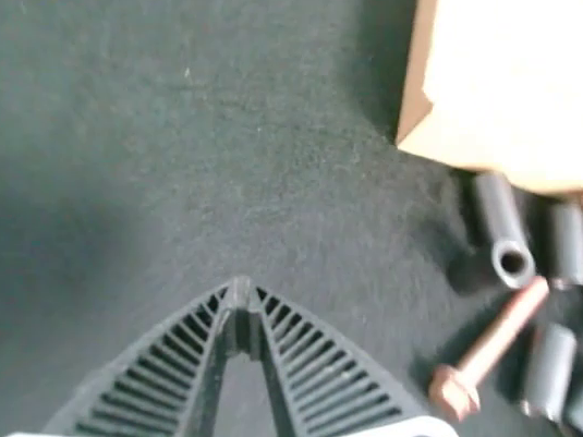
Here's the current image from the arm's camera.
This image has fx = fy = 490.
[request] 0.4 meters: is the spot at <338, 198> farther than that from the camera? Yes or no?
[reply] no
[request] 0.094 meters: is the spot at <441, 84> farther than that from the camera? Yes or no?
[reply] yes
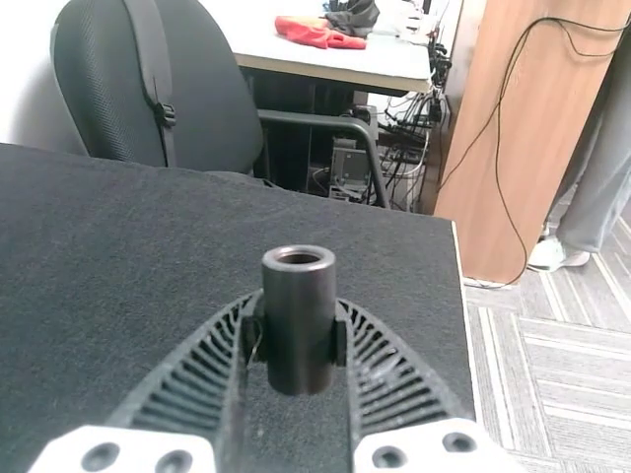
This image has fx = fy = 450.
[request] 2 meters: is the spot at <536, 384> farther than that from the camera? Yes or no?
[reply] no
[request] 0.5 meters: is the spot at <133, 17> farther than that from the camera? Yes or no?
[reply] yes
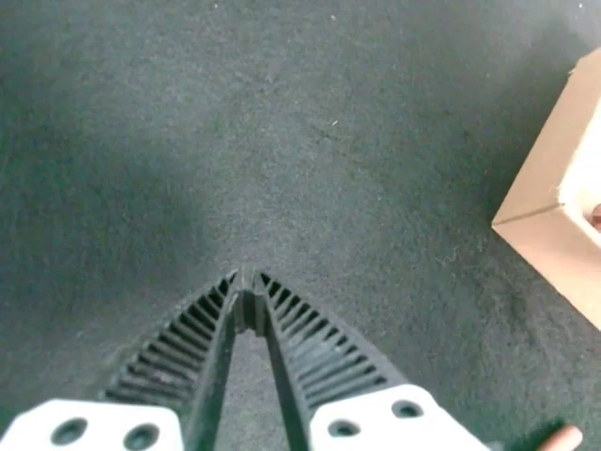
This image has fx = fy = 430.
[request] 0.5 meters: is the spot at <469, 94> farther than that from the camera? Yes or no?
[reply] no
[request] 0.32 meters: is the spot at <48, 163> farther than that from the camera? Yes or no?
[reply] no
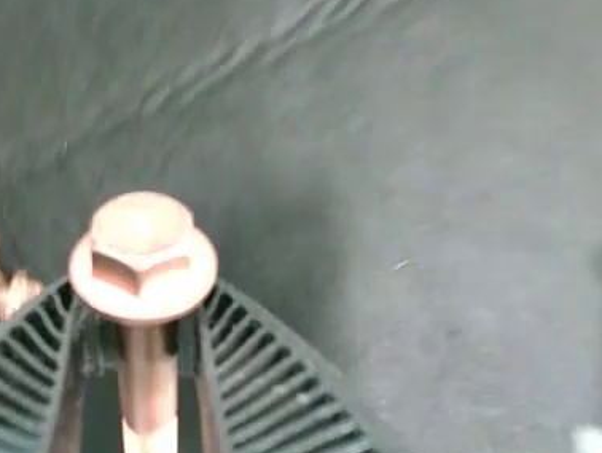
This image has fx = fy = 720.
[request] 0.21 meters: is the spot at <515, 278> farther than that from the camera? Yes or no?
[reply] yes
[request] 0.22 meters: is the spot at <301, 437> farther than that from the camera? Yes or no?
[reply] no
